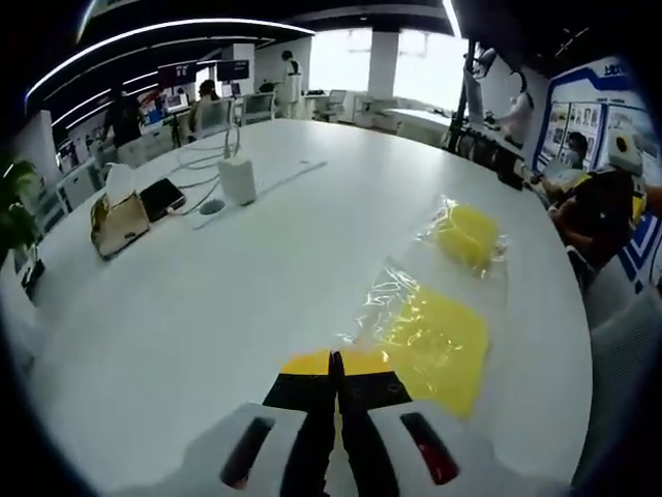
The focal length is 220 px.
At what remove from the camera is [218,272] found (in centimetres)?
19.7

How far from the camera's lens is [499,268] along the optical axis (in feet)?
0.737

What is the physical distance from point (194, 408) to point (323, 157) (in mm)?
481

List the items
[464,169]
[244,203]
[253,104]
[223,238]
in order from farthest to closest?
[253,104] → [464,169] → [244,203] → [223,238]

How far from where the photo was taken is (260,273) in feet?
0.658

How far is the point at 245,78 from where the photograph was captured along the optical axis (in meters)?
2.476

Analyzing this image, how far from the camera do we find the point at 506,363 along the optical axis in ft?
0.433

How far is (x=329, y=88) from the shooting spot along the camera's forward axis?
4.244 m

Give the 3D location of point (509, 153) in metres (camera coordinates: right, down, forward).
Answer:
(0.622, -0.339, 0.542)

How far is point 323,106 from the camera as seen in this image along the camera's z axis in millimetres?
3983

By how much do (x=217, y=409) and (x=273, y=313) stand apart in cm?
9.3

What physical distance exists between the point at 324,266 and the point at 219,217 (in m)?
0.166

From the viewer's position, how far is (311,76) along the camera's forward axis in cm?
423.7

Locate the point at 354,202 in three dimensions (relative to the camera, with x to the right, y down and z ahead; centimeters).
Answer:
(2.7, -6.7, 31.2)

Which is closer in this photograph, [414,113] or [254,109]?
[414,113]

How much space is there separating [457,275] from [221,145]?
696mm

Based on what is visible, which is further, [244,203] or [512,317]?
[244,203]

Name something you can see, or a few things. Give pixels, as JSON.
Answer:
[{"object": "square yellow silicone block", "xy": [439, 341]}]
